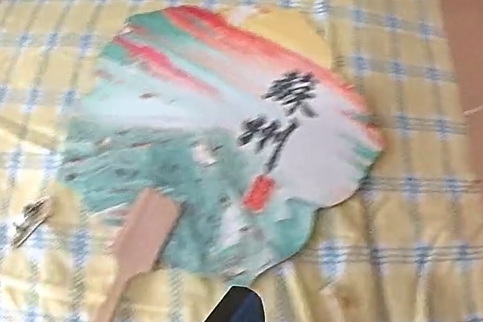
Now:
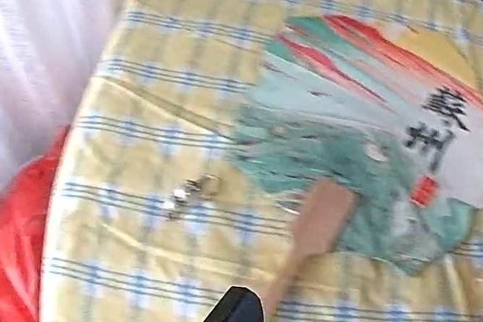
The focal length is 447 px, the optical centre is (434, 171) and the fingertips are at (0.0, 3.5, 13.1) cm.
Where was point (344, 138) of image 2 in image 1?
[172, 142]
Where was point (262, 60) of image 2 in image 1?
[97, 67]
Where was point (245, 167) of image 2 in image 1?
[74, 185]
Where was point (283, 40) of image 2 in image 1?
[120, 42]
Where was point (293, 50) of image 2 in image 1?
[129, 52]
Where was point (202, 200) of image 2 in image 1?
[40, 224]
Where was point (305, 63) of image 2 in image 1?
[139, 64]
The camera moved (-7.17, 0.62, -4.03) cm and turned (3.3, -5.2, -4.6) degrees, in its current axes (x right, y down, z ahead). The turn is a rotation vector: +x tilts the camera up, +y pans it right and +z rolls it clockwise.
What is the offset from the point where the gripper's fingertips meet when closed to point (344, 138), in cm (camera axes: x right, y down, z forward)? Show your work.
Match in image 1: (172, 142)
Lens distortion: too large to triangulate
Depth by eye ≈ 27.9 cm
Right of the camera = (x - centre x) * depth / focal length = (344 - 434) * 27.9 / 447 = -5.6 cm
Down from the camera = (y - centre y) * depth / focal length = (138 - 171) * 27.9 / 447 = -2.1 cm
Offset = (right, down, depth) - fingertips = (-5.6, -2.1, 27.9) - (0.0, 3.5, 13.1) = (-5.6, -5.6, 14.8) cm
Would the fingertips close on that exact spot? no
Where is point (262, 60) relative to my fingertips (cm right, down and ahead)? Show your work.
Match in image 1: (97, 67)
Lens distortion: too large to triangulate
Depth by eye ≈ 28.3 cm
Right of the camera ≈ -11.8 cm
Down from the camera ≈ -7.6 cm
Offset = (right, down, depth) - fingertips = (-11.8, -7.6, 28.3) - (0.0, 3.5, 13.1) = (-11.8, -11.1, 15.2) cm
Would the fingertips close on that exact spot? no
